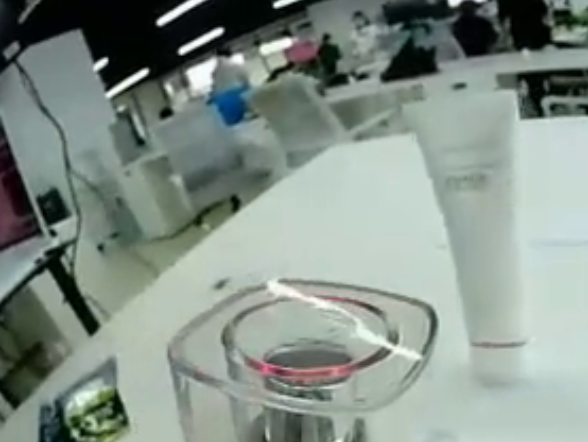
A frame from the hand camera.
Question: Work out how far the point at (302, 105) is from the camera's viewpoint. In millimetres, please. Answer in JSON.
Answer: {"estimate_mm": 1911}

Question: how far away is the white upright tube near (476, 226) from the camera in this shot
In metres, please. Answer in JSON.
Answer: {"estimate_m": 0.231}

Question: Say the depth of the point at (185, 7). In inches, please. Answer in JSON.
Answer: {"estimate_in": 192.6}

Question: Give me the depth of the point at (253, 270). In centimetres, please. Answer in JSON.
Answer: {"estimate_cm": 58.3}

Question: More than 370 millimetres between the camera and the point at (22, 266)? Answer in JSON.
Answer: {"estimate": true}

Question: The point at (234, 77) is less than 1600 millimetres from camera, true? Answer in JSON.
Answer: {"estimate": false}

